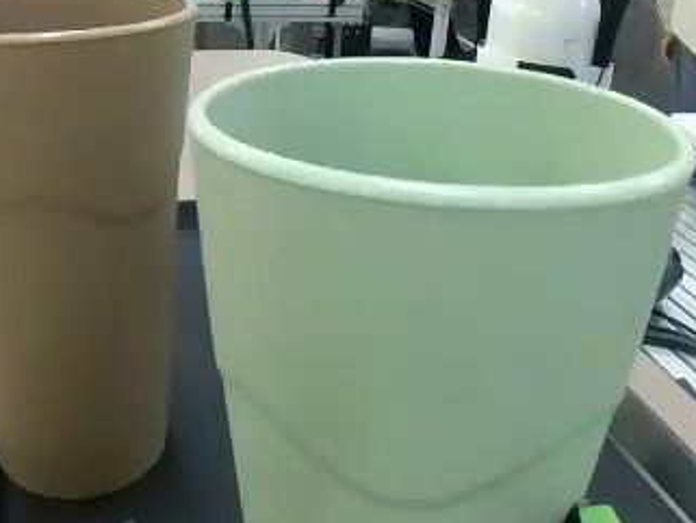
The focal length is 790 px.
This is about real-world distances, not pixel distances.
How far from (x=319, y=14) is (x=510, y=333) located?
203.8cm

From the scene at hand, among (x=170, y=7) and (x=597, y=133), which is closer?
(x=597, y=133)

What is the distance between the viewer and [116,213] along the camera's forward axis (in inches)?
7.69

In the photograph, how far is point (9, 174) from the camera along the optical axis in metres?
0.177

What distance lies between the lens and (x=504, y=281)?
3.72 inches

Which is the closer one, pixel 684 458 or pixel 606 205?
pixel 606 205

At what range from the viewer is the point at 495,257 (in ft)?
0.303

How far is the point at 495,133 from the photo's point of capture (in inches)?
6.34

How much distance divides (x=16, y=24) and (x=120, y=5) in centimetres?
3.4

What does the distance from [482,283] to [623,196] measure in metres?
0.021

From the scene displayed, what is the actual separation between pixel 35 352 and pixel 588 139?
156 millimetres

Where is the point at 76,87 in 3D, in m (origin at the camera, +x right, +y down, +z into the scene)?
(-0.062, -0.040, 0.171)

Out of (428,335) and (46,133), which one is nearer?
(428,335)

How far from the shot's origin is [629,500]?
0.877 ft

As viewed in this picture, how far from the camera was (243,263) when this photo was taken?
108 millimetres

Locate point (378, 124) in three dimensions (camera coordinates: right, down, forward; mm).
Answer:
(6, -28, 161)

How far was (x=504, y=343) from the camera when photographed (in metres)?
0.101

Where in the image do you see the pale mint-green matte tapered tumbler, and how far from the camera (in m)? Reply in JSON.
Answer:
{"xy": [428, 398], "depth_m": 0.107}
